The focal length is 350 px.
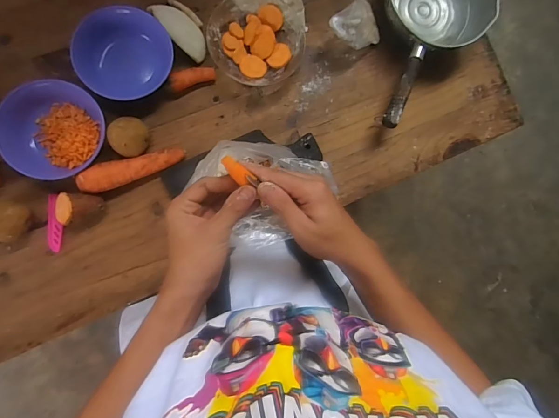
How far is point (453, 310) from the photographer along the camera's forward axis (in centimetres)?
170.3

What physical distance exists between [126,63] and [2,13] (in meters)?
0.222

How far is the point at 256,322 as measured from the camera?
0.915 feet

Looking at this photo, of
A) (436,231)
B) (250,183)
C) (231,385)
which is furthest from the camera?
(436,231)

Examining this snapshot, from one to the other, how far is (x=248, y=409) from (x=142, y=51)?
1.882 ft

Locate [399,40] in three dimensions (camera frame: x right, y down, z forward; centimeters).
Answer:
(24.2, -34.1, 68.4)

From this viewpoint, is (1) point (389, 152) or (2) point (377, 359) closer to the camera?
(2) point (377, 359)

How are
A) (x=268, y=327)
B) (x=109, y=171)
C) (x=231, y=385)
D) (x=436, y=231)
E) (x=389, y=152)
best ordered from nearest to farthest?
(x=231, y=385) < (x=268, y=327) < (x=109, y=171) < (x=389, y=152) < (x=436, y=231)

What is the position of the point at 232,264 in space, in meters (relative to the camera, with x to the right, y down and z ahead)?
(-0.062, 0.071, 0.465)

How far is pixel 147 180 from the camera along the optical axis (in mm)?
583

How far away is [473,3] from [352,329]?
720mm

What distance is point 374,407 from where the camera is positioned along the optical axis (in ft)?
0.805

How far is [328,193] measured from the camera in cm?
33.9

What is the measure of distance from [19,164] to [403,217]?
1.514 m

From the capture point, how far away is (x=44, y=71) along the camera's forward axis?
57.1 centimetres

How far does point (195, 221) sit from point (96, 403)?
180mm

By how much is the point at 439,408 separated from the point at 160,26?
2.060ft

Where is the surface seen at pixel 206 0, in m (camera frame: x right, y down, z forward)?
(-0.134, -0.385, 0.625)

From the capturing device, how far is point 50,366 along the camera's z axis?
1.348 m

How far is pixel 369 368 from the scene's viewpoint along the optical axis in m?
0.281

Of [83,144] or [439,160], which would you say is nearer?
[83,144]

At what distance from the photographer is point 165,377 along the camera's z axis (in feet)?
0.886

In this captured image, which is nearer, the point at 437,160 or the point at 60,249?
the point at 60,249
